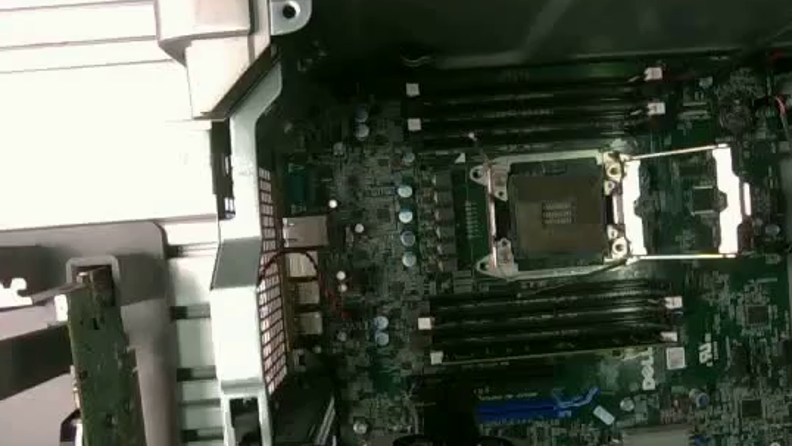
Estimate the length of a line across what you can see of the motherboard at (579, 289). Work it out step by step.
Physical size ≈ 30.2 cm
Edge pixels: (297, 301), (786, 281)
Size in pixels = √((786 − 297)² + (301 − 281)²) = 489 px
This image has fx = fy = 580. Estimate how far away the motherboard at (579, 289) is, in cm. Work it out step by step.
Depth = focal length × physical size ÷ size in pixels = 580 × 30.2 ÷ 489 = 35.8 cm
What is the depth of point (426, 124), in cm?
34.3
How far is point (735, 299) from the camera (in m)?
0.358
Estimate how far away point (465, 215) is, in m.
0.353
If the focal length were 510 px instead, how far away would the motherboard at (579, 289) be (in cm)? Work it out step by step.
Depth = focal length × physical size ÷ size in pixels = 510 × 30.2 ÷ 489 = 31.5 cm
